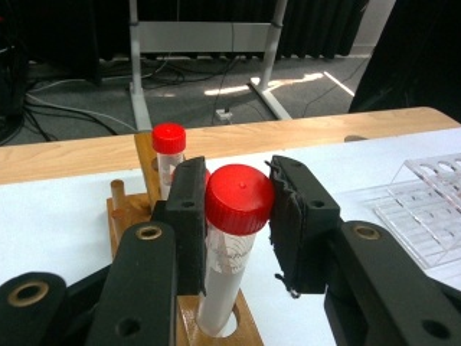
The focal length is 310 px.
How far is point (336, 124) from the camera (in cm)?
52.2
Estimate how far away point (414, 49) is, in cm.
128.3
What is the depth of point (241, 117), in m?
1.660
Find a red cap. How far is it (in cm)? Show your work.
Position in the image: (167, 133)
Edge pixels: (153, 138), (185, 138)
Apparent size = 185 - 153 = 32 px
Real size ≈ 1.9 cm
Distance = focal length · real size / apparent size = 310 · 1.9 / 32 = 18.4 cm
